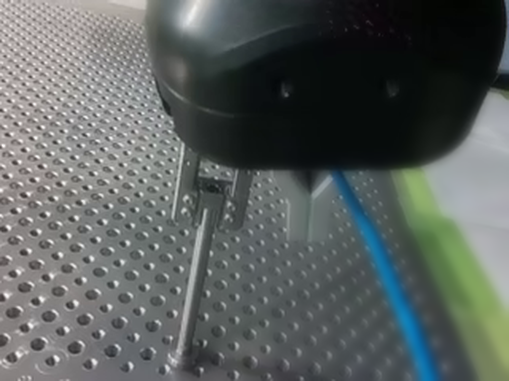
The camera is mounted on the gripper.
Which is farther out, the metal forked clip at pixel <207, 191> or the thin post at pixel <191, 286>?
The thin post.

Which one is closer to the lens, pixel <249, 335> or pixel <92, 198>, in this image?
Pixel <249, 335>.

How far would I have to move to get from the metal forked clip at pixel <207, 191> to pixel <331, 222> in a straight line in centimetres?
Approx. 22.7 cm.

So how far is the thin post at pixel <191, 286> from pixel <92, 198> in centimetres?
Approx. 17.4 cm.

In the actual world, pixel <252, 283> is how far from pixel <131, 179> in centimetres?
Approx. 14.5 cm.

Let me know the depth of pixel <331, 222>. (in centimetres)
Approx. 41.9 cm.

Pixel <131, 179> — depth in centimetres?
Approx. 41.3 cm.

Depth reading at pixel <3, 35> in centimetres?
Approx. 60.1 cm.

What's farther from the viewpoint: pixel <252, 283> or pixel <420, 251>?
Pixel <420, 251>.

